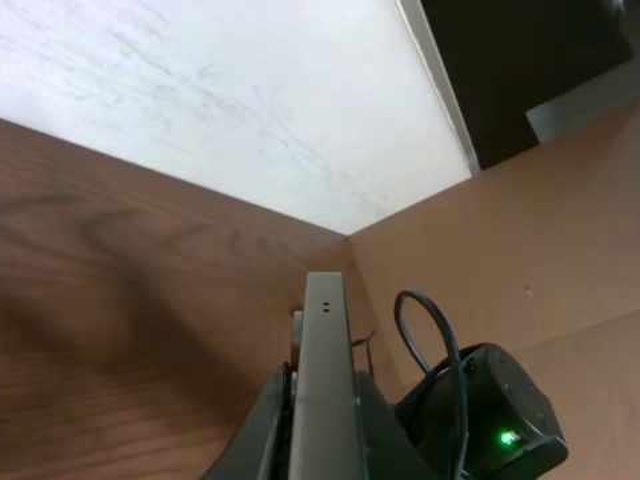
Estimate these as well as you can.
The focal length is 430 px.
how far past the spot at <182, 39> is the spot at <379, 59>, depth-wise -> 12.3 cm
how far past the spot at <508, 394> is the spot at <320, 102>, depth-wise -> 33.8 cm
how far past the spot at <194, 242> is the spot at <611, 458>, depth-wise -> 25.8 cm
i need the depth for the spot at <236, 374> -> 55.1 cm
Roughly how far is the spot at <194, 242> from the spot at <236, 374> in the actual scene? -> 18.2 cm
